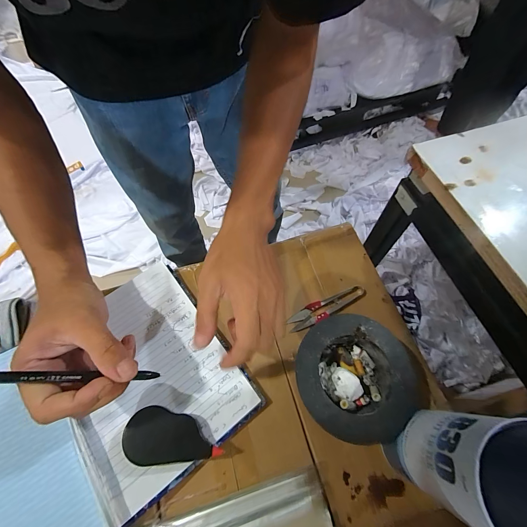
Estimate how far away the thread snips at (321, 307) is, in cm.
33.4
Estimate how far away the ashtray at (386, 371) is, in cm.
27.2
